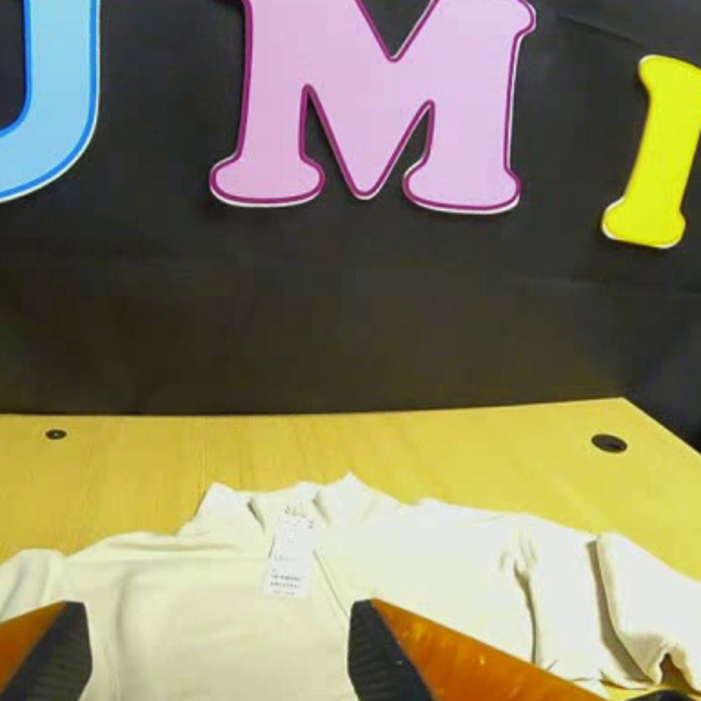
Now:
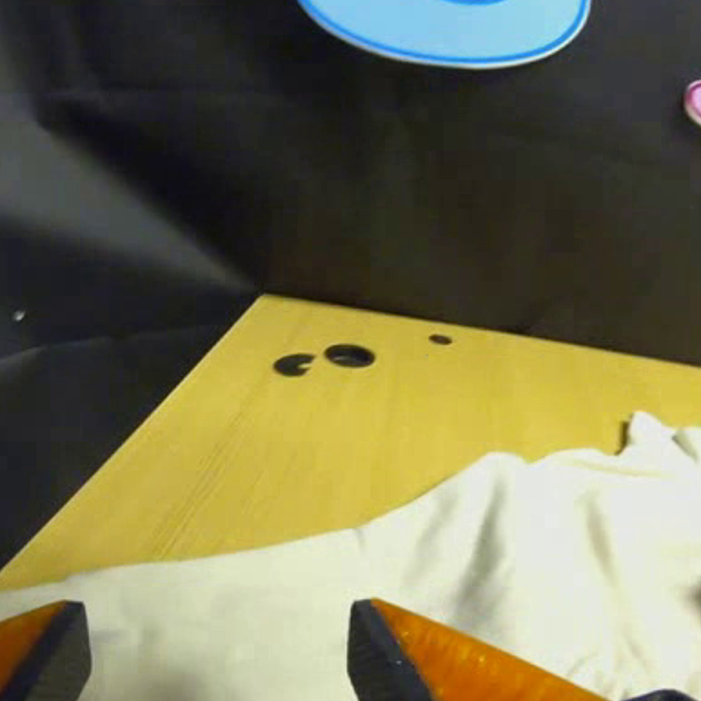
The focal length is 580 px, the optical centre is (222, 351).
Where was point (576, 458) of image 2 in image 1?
[125, 542]
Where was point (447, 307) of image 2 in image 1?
[65, 402]
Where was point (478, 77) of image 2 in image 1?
[1, 209]
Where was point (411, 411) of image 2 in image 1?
[2, 512]
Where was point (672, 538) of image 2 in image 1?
[208, 610]
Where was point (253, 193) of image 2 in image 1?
out of view
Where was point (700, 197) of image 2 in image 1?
[264, 264]
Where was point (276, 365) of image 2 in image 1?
out of view
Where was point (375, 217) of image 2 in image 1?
out of view
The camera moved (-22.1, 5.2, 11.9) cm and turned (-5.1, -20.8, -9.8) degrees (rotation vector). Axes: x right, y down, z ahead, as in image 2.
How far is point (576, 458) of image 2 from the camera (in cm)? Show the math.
In image 1: (125, 542)
Lens distortion: too large to triangulate
Estimated depth ≈ 39.8 cm
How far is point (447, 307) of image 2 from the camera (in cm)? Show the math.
In image 1: (65, 402)
Lens distortion: too large to triangulate
Estimated depth ≈ 65.8 cm
